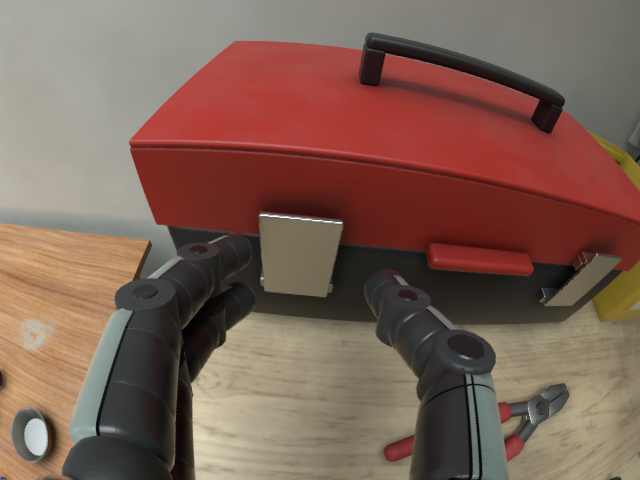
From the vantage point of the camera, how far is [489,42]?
0.949ft

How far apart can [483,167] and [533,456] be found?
0.228m

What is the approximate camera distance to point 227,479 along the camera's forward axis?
0.145 metres

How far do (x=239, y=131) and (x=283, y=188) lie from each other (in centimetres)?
3.1

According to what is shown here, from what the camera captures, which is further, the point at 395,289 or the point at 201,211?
the point at 201,211

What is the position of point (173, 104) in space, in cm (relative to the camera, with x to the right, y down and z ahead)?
(-7.5, -6.9, 13.3)

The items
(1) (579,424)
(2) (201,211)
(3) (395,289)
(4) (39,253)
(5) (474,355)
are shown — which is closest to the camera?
(5) (474,355)

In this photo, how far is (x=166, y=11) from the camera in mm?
268

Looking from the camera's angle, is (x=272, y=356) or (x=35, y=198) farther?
(x=35, y=198)

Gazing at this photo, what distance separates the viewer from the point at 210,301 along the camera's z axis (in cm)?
11.4

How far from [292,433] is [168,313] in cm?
14.8

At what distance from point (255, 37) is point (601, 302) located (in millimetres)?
516

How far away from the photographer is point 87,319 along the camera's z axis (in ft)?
1.353

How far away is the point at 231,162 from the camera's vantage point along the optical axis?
120 millimetres

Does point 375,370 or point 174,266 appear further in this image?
point 375,370

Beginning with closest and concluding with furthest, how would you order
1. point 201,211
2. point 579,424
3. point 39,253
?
point 201,211 → point 579,424 → point 39,253

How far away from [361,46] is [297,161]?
11.31 inches

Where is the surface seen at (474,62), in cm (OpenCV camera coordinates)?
(9.4, -10.8, 14.8)

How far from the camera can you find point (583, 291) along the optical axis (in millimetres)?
168

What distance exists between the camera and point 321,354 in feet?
0.690

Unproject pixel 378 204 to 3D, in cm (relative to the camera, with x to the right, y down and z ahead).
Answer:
(2.6, -1.6, 13.4)

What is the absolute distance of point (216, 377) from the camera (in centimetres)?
19.0

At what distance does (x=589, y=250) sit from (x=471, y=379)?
6.68 inches
